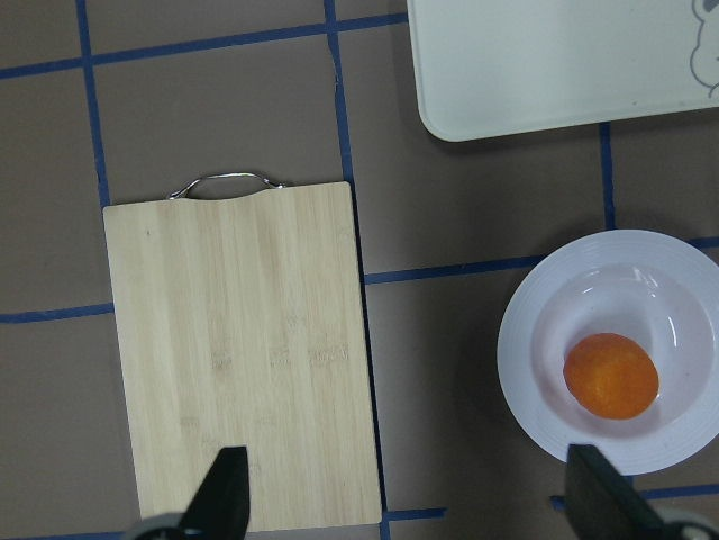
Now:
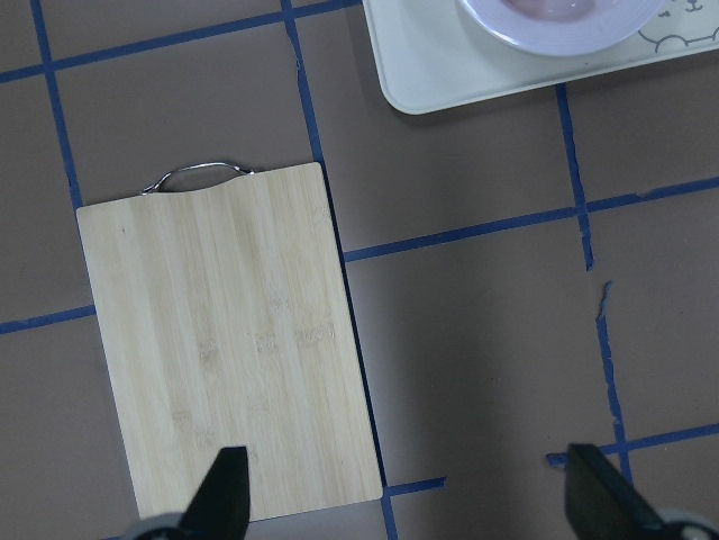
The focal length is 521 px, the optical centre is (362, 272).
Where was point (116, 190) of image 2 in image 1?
[143, 191]
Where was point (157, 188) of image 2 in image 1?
[184, 194]
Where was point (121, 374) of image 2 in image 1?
[134, 374]
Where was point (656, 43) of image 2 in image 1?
[711, 87]
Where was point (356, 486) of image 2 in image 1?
[356, 508]
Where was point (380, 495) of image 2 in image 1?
[379, 520]
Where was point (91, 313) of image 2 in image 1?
[109, 311]
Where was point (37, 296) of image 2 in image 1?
[58, 289]
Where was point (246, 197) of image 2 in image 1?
[272, 210]
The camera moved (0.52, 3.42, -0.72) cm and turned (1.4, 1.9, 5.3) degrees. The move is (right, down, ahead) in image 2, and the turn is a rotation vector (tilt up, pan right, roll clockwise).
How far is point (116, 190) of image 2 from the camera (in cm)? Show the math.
Match in image 1: (143, 191)
Lens distortion: small
Without the rotation = (143, 191) rotated by (-1.4, -1.9, -5.3) degrees = (117, 224)
Shift in y = 224 - 190 = 34 px
Pixels from centre = 224 - 272 = -48 px
Depth = (focal length · move down - pixels from centre · move ahead) / shift = (521 · 3.42 - (-48) · (-0.72)) / 34 = (1781.82 - 34.56) / 34 = 1747.26 / 34 = 51.4 cm
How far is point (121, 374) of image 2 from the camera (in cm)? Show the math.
Match in image 1: (134, 374)
Lens distortion: small
Without the rotation = (134, 374) rotated by (-1.4, -1.9, -5.3) degrees = (123, 411)
Shift in y = 411 - 374 = 37 px
Pixels from centre = 411 - 272 = 139 px
Depth = (focal length · move down - pixels from centre · move ahead) / shift = (521 · 3.42 - 139 · (-0.72)) / 37 = (1781.82 - (-100.08)) / 37 = 1881.9 / 37 = 50.9 cm
